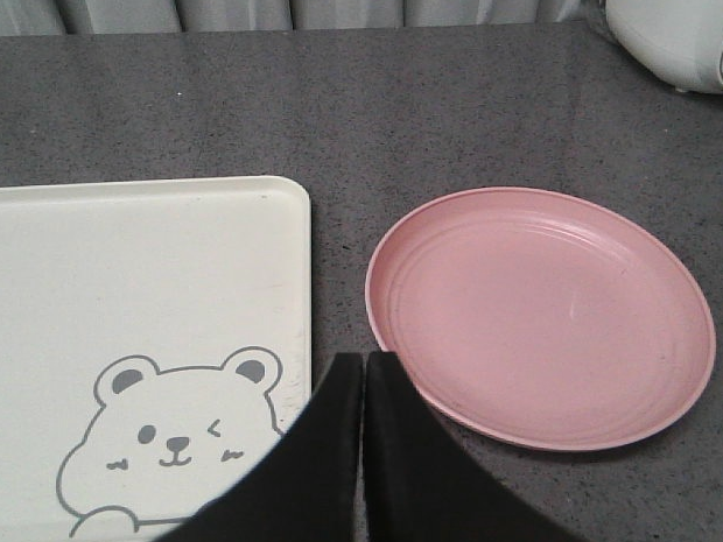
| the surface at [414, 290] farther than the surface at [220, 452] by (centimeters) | 6.8 |
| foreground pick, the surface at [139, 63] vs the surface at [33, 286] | surface at [33, 286] |
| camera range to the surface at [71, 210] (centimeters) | 43.6 |
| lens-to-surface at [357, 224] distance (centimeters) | 42.8 |
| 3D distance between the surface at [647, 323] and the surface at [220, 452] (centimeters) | 25.6 |
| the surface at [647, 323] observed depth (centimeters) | 35.0 |
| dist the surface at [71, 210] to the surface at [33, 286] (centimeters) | 7.5 |
